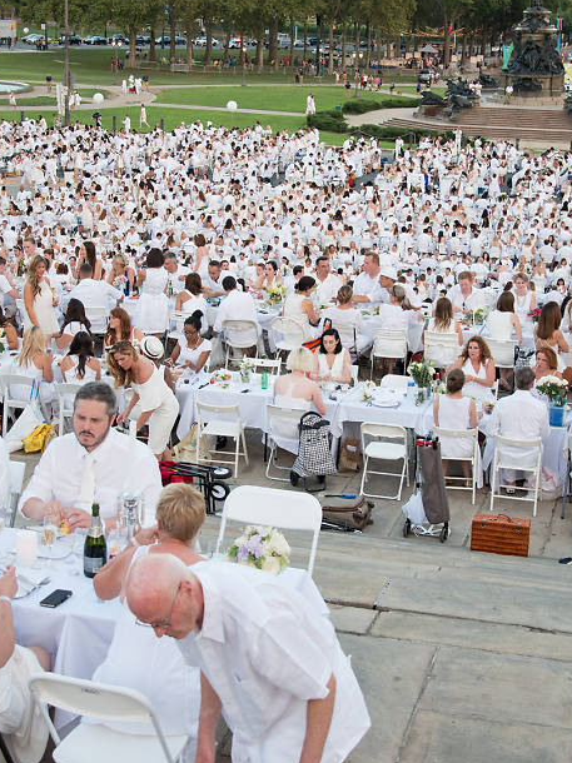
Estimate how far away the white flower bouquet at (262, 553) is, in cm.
471.1
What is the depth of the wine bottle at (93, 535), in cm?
529.3
